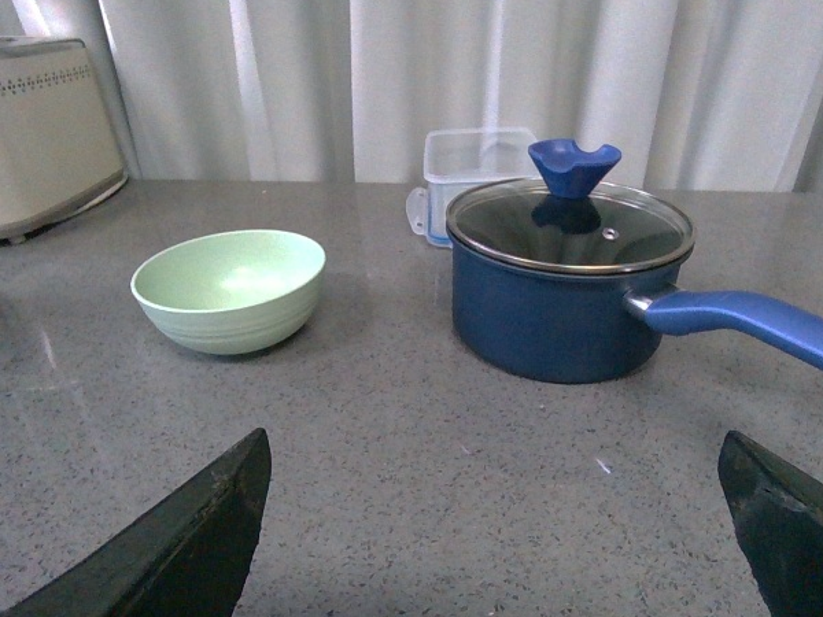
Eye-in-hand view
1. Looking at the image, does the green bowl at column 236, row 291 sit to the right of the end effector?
No.
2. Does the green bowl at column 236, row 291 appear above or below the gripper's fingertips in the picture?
In the picture, the green bowl at column 236, row 291 is above the gripper's fingertips.
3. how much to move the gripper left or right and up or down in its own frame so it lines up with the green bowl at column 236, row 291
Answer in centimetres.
The gripper should go 17.5 centimeters to the left and 13.2 centimeters down.
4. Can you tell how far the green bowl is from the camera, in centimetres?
Maybe 44.6 centimeters.
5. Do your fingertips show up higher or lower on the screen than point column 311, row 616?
The fingertips are higher in the image.
